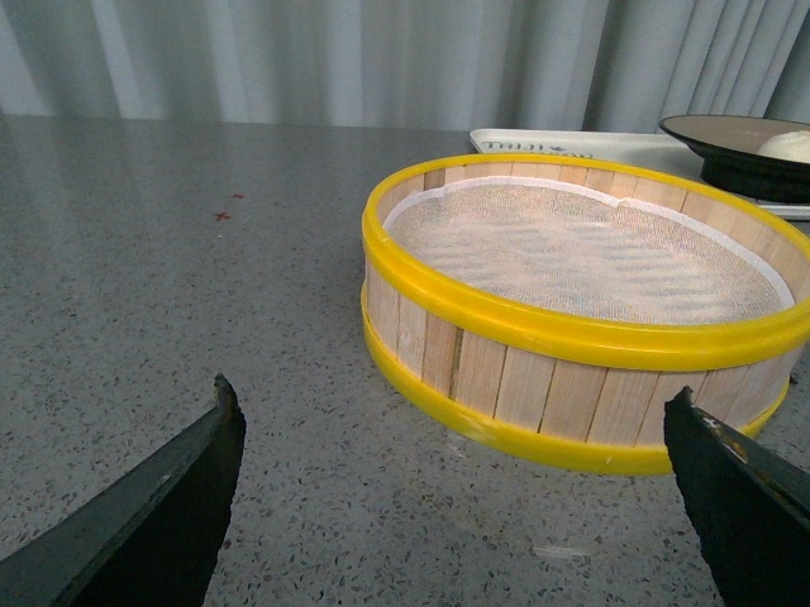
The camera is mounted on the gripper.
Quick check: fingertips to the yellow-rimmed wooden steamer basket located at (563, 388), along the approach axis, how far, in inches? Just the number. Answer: 2.6
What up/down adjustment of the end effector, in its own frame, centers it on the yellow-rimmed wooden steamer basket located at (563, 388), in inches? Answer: down by 1.8
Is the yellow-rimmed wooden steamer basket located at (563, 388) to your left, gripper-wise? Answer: no
